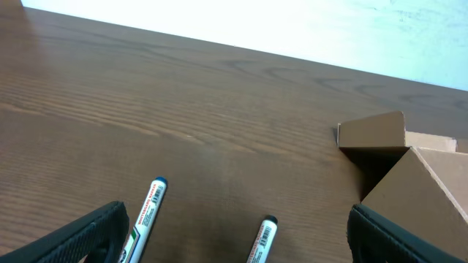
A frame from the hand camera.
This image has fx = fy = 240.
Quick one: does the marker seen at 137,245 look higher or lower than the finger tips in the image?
lower
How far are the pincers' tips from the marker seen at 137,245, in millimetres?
153 millimeters
